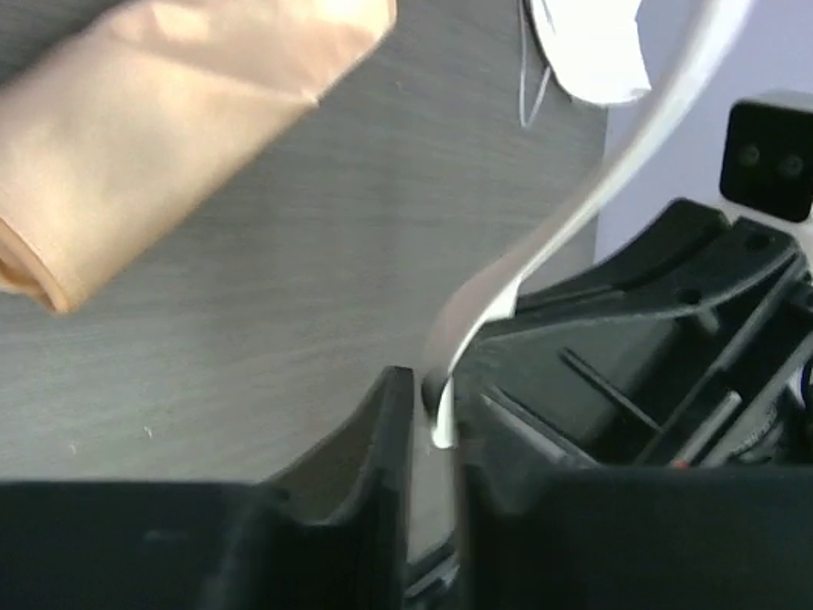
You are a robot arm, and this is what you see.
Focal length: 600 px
Is the cloth @ (86, 158) on the left or right of the gripper as seen in the photo?
left
How far is the cloth @ (86, 158) from where the picture was taken (inches)? Round it. Just the number.
8
